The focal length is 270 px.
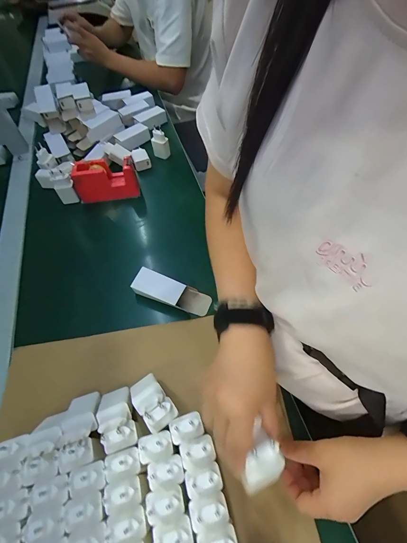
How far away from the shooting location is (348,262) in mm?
165

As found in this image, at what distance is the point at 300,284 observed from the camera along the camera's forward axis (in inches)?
7.82

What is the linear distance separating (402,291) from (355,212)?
0.157 ft

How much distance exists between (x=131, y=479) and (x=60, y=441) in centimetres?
9.7

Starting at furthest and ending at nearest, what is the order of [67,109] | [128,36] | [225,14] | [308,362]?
1. [128,36]
2. [67,109]
3. [308,362]
4. [225,14]

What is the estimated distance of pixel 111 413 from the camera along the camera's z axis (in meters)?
0.34

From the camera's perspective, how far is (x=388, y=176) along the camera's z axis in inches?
5.27

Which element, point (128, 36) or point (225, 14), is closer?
point (225, 14)

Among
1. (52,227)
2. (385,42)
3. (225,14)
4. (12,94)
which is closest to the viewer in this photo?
(385,42)

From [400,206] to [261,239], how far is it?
0.308 ft

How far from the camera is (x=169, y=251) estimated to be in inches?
28.88

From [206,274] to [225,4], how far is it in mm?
664

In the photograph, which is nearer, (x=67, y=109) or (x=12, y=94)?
(x=67, y=109)

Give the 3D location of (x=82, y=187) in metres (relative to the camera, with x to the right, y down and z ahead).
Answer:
(-0.267, -0.185, 0.603)

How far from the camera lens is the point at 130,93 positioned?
2.837ft

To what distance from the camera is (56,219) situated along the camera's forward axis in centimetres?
63.4

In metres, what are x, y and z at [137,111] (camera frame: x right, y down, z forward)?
(-0.195, -0.471, 0.801)

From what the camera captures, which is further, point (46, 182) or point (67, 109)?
point (67, 109)

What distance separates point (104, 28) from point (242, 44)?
1.18 meters

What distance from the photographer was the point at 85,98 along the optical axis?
74.9 cm

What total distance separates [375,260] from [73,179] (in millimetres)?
607

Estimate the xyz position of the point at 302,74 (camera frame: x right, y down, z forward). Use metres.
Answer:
(0.055, -0.109, 0.150)

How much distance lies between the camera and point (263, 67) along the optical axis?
0.16 m
